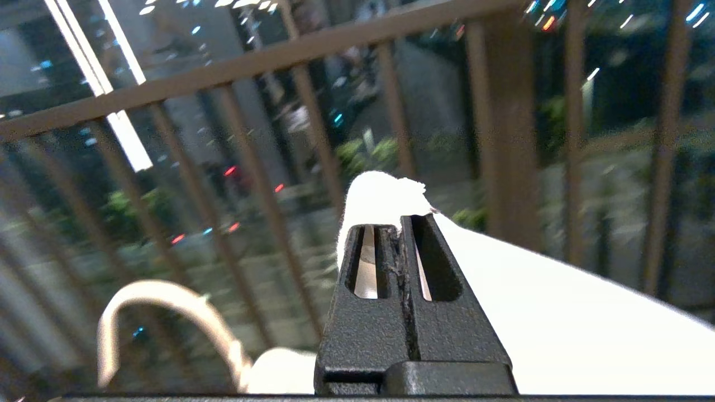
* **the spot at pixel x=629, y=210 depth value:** 23.2 inches.
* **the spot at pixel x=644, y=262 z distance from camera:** 24.8 inches.
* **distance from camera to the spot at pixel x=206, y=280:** 30.6 inches.
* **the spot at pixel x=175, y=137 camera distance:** 24.3 inches.
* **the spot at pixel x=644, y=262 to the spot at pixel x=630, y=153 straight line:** 8.6 inches.
